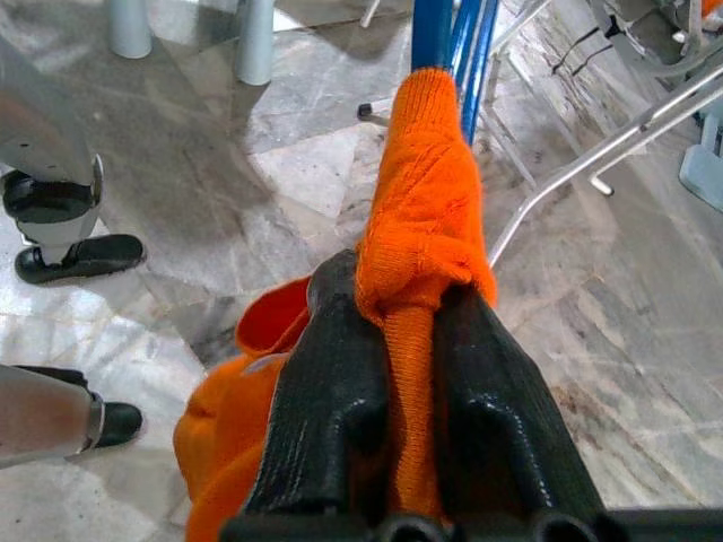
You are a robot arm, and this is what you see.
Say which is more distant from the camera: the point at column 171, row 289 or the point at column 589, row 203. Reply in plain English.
The point at column 589, row 203, by depth.
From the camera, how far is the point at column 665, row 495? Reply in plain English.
100.8 centimeters.
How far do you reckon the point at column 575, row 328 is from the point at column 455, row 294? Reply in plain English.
It comes to 113.5 centimeters.
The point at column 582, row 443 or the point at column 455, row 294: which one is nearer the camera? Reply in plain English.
Pretty sure it's the point at column 455, row 294.
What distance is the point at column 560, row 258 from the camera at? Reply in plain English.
Estimated at 114.3 centimeters.
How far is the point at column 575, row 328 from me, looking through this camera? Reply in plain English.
Roughly 108.1 centimeters from the viewpoint.
